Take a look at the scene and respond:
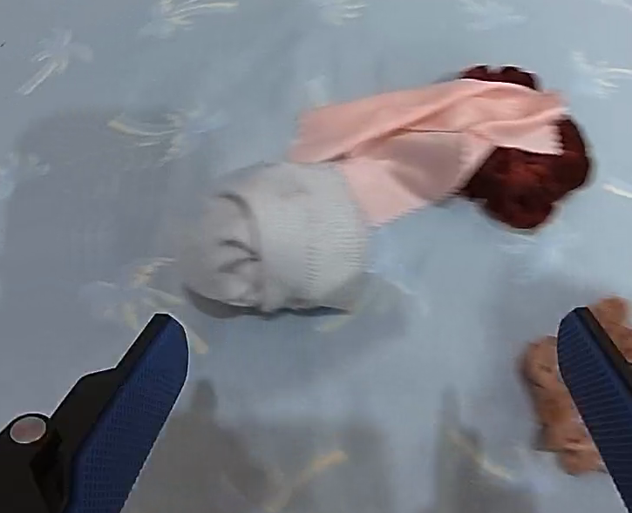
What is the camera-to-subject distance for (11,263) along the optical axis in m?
0.210

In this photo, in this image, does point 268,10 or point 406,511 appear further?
point 268,10

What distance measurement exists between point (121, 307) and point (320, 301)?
0.265 ft

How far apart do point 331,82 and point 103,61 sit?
126 millimetres

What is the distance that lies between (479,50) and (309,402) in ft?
0.691

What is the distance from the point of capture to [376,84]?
0.260 m

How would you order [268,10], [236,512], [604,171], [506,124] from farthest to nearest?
[268,10] → [604,171] → [506,124] → [236,512]

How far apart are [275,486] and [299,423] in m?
0.026

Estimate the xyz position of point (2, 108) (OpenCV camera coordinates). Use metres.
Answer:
(-0.171, -0.071, 0.245)

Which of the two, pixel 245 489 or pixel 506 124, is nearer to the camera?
pixel 245 489

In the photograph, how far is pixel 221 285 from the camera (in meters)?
0.181

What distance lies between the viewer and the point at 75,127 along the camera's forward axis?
24.1 centimetres

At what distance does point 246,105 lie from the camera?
0.821 ft

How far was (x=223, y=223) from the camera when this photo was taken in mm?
174

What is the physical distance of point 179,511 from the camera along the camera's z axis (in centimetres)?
17.6

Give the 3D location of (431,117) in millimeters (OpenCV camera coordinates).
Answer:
(51, -62, 228)

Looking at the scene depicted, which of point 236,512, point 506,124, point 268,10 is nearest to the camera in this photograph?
point 236,512

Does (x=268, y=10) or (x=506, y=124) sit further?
(x=268, y=10)

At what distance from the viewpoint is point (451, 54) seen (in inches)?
10.74

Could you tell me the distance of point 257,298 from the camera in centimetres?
18.8

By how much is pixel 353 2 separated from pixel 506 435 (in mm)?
244

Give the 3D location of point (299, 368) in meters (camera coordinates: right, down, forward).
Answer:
(-0.007, 0.043, 0.201)

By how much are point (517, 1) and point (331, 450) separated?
28.8cm
